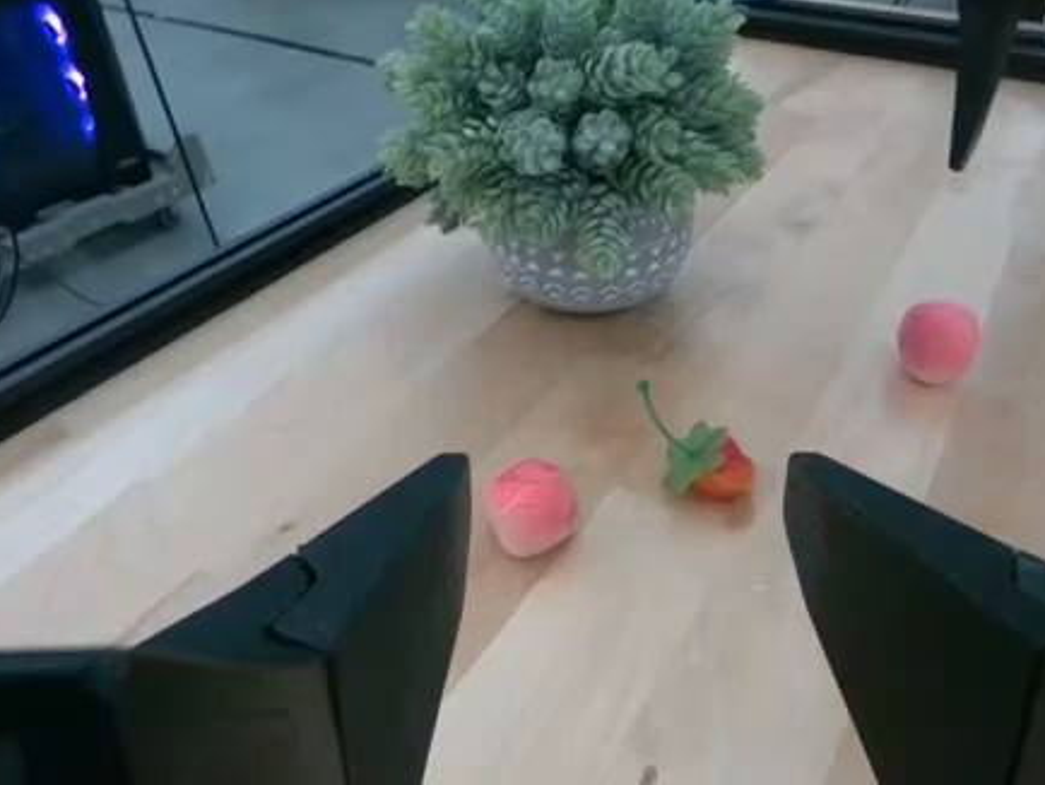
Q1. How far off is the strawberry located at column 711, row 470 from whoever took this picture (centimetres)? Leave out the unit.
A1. 25.5

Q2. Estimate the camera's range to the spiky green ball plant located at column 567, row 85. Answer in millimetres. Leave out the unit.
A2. 267

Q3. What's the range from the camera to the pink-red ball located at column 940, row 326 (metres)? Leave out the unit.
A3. 0.299

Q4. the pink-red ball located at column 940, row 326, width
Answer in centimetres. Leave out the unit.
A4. 2.9

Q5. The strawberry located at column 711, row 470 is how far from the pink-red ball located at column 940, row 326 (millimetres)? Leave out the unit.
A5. 117

